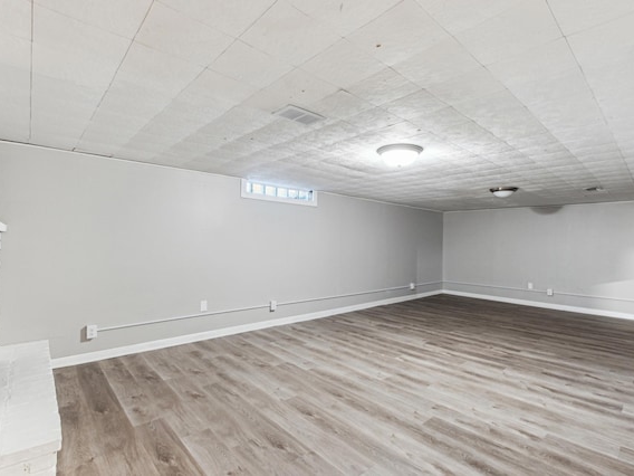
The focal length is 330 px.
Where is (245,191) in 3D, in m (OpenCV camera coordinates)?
(-1.07, -0.69, 5.03)

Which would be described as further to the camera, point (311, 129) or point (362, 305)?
point (362, 305)

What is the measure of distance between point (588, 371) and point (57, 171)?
6041 mm

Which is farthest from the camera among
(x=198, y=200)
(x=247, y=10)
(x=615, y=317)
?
(x=615, y=317)

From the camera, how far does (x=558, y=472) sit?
189cm

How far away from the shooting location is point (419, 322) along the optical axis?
5.73 m

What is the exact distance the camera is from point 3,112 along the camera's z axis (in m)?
2.60

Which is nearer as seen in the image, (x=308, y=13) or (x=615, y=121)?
(x=308, y=13)

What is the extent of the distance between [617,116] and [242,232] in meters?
4.33

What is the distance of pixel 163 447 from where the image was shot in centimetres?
219

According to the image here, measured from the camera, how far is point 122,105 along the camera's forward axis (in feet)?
8.01

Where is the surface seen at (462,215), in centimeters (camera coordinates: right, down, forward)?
(391, -61, 869)

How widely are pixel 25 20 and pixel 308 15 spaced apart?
1.23m

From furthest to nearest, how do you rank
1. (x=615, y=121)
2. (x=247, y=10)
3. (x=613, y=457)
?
(x=615, y=121)
(x=613, y=457)
(x=247, y=10)

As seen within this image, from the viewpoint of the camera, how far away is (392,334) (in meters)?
4.94

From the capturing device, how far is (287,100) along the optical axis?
2.25 m

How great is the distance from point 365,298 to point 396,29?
5880 millimetres

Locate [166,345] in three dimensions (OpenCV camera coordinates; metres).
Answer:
(-1.87, 1.35, 4.24)

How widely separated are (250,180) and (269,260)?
1278 mm

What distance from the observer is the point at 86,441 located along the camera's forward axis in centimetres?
227

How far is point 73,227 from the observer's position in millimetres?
3705

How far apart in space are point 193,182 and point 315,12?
140 inches

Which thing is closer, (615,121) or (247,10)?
(247,10)
